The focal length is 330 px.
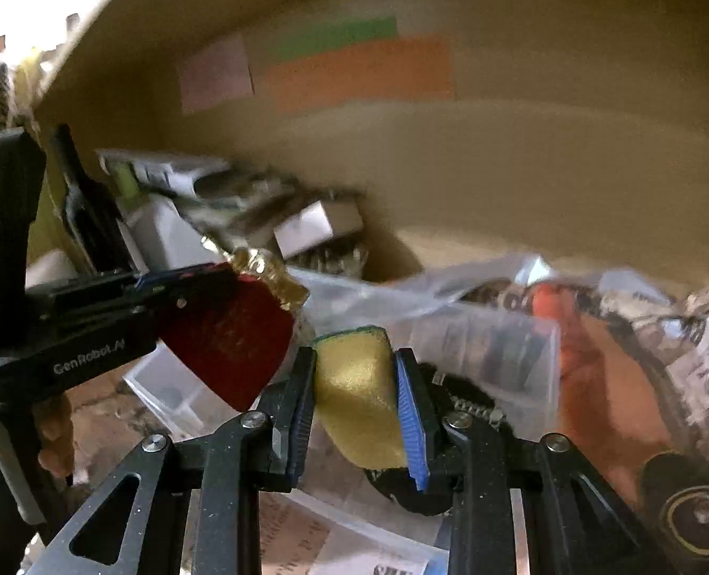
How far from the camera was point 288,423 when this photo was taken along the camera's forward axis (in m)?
0.074

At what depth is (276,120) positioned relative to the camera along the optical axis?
1.125ft

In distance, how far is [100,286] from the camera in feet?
0.487

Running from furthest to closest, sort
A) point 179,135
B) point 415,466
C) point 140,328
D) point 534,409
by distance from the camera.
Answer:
point 179,135 → point 534,409 → point 140,328 → point 415,466

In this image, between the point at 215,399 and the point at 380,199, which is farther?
the point at 380,199

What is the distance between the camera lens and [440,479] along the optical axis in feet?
0.203

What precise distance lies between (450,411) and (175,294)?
136 mm

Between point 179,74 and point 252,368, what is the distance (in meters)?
0.440

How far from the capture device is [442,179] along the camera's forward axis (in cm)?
30.4

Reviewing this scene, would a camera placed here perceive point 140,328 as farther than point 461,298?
No

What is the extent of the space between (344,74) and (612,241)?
1.040ft

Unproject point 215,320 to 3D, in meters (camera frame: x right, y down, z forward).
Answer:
(-0.076, 0.018, 0.167)

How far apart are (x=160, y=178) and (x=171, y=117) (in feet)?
0.651

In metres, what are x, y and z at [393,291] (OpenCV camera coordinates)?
(0.028, 0.003, 0.235)

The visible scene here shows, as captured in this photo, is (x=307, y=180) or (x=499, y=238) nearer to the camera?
(x=499, y=238)

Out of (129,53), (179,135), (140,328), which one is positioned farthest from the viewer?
(179,135)

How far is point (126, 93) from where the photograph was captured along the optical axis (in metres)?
0.351

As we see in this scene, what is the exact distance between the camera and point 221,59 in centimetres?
31.4

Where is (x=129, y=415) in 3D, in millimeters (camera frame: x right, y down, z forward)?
(-218, 126, 244)

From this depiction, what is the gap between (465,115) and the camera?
25.5 cm

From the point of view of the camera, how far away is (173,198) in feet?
1.016

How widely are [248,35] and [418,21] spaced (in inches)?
7.91

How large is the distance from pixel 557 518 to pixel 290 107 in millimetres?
393
